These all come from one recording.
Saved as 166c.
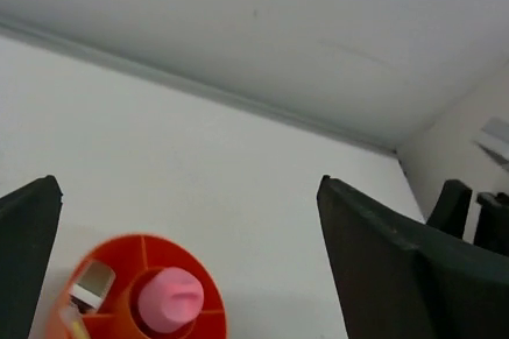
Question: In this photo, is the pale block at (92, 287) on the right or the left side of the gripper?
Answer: left

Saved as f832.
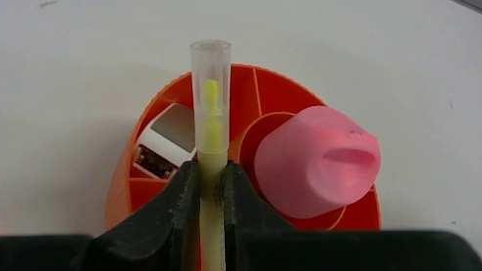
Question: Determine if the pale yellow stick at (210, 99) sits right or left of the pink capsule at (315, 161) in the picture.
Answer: left

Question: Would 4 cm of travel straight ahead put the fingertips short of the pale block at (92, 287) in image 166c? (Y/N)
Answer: Y

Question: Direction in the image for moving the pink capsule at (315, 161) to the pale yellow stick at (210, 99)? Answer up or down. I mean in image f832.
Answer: up

